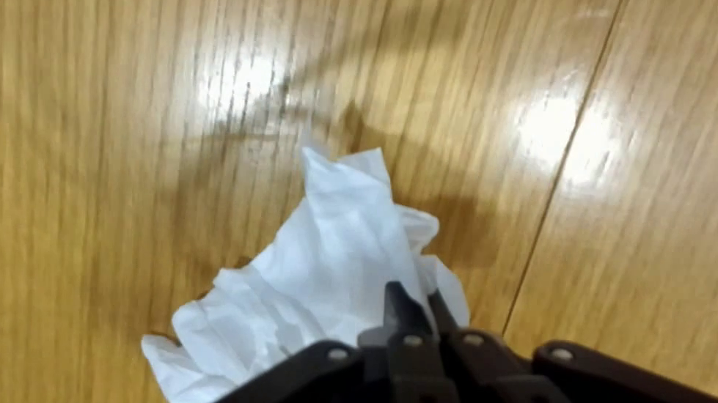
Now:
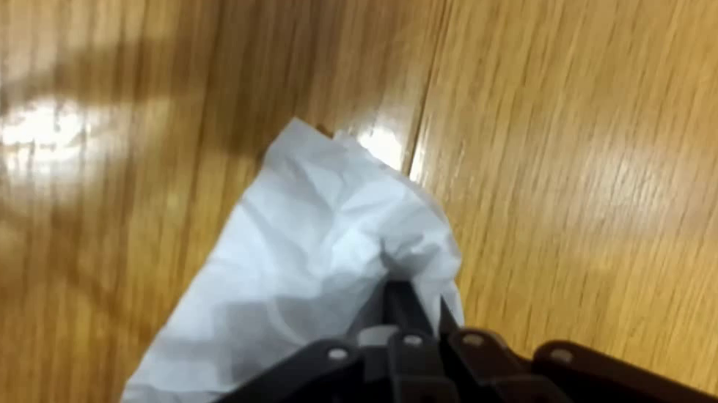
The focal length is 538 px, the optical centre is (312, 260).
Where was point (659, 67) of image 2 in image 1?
out of view
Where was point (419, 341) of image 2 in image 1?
on the gripper
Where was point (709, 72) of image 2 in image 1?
out of view
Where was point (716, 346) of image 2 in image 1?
out of view
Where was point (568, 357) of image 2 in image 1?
on the gripper
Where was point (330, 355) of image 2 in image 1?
on the gripper
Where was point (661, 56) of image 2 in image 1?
out of view
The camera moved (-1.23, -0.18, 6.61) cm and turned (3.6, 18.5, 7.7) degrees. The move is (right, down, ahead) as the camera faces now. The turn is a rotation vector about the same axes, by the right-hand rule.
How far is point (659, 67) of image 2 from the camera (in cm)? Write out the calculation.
In image 1: out of view, so can't triangulate
Depth: about 17.7 cm
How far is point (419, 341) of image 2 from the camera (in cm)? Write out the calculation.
In image 1: it moves with the camera, so can't triangulate
Depth: about 12.7 cm
